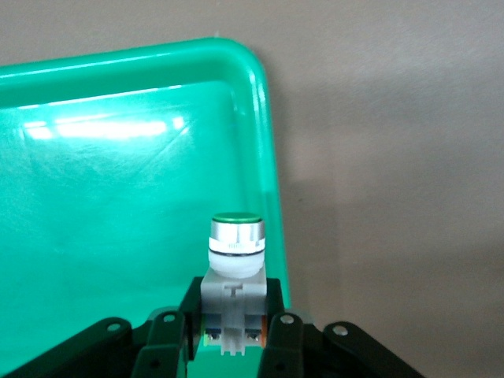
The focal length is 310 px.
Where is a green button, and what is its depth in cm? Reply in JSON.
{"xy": [239, 218], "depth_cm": 14.0}
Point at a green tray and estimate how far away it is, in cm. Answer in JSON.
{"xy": [130, 145], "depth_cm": 21.1}
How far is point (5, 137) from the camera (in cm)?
20.9
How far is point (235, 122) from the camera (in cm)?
20.7
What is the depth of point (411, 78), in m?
0.205
